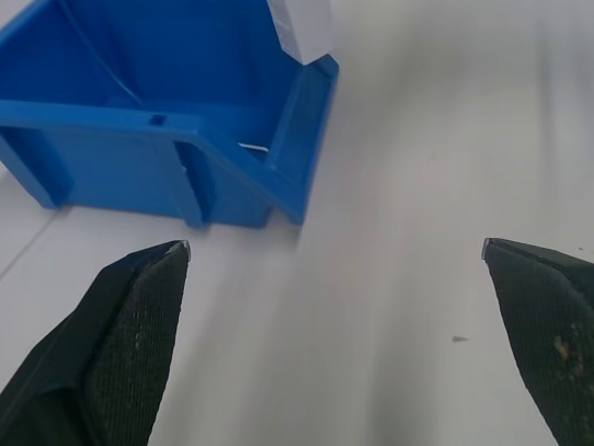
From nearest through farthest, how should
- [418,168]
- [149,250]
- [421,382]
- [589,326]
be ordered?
[589,326]
[149,250]
[421,382]
[418,168]

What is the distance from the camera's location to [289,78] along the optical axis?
28.0 cm

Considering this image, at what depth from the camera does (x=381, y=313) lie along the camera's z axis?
21.5 centimetres

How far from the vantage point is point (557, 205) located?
0.25 meters

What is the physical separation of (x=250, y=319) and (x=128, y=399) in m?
0.15

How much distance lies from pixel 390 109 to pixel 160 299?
260 millimetres

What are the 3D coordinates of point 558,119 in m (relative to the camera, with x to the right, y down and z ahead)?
(0.178, -0.070, 0.289)

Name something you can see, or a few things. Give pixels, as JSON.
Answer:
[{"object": "small white boxy coupler", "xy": [297, 7]}]

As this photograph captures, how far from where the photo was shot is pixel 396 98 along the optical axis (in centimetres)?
31.3

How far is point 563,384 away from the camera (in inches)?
2.85

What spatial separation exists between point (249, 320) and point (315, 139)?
10.5 centimetres

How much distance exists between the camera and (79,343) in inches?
2.42

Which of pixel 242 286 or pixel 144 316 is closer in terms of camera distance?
pixel 144 316

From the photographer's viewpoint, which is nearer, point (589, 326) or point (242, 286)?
point (589, 326)

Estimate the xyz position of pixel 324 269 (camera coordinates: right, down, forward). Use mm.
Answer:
(15, 25, 234)

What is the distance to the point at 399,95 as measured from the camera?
12.40 inches

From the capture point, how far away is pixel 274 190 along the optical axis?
0.21 metres

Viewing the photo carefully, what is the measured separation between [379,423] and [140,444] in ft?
0.45
